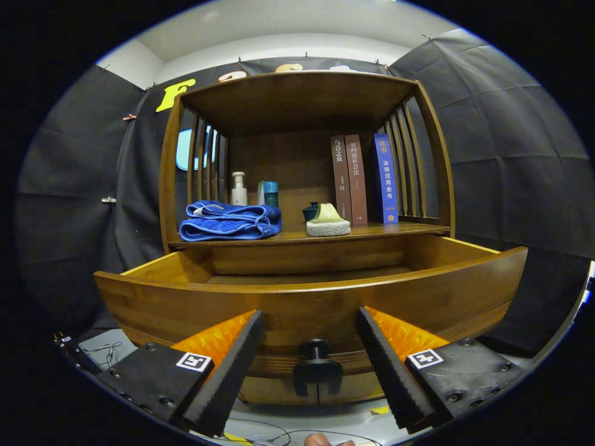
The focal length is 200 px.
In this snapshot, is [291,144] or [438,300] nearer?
[438,300]

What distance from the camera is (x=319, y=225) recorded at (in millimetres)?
324

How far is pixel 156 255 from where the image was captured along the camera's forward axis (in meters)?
1.01

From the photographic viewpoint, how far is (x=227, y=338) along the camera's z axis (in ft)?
0.31

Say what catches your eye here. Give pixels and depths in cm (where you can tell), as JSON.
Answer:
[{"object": "knob", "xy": [316, 349]}, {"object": "countertop", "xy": [398, 229]}, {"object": "towel", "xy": [230, 221], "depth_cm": 33.7}, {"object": "drawer", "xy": [312, 297], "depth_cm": 14.0}]

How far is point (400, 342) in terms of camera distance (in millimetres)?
79

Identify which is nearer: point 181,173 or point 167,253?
point 167,253

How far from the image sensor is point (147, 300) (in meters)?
0.15

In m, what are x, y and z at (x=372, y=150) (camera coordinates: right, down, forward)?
(0.198, -0.229, 0.492)

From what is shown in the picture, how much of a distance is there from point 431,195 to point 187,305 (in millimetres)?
1045

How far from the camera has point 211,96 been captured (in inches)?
13.60

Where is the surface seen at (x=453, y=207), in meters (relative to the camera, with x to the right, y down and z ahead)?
(0.279, -0.035, 0.287)

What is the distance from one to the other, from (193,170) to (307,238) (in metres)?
0.33

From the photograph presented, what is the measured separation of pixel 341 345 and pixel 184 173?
1124mm

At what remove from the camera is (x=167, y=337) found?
15.1 centimetres

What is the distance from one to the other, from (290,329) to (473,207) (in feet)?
2.99

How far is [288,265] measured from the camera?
17.88 inches

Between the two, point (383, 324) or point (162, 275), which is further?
point (162, 275)
